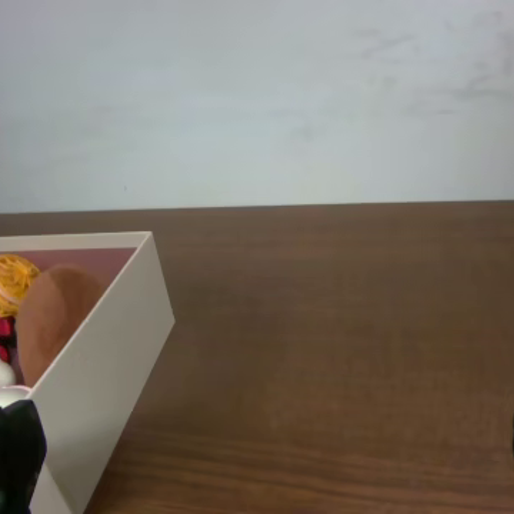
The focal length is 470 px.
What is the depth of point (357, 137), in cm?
57.9
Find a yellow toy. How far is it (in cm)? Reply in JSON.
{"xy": [7, 276], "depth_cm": 37.4}
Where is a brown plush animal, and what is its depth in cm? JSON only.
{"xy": [64, 290], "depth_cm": 33.2}
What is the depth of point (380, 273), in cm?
46.5
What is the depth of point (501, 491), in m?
0.254
